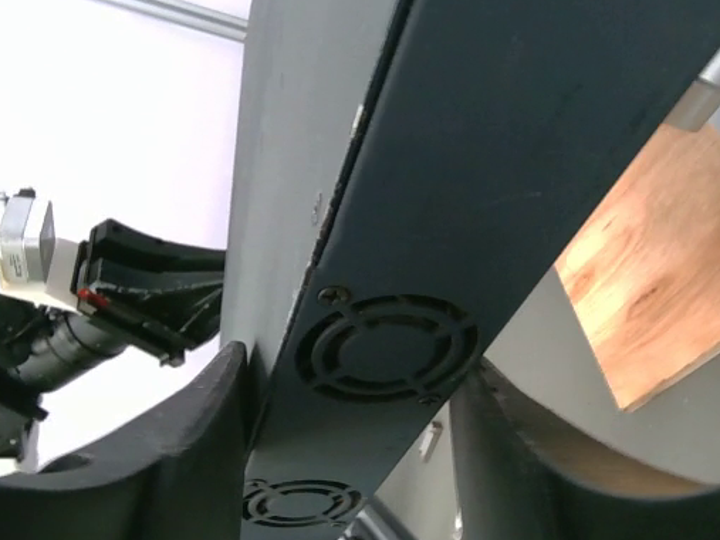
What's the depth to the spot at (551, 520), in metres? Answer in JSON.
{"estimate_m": 0.060}
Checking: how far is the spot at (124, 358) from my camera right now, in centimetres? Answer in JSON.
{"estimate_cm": 92.1}
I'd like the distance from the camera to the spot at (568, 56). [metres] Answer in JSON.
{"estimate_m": 0.066}
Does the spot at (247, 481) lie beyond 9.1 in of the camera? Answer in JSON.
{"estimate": false}
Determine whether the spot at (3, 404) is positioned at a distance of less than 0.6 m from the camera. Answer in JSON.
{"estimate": true}
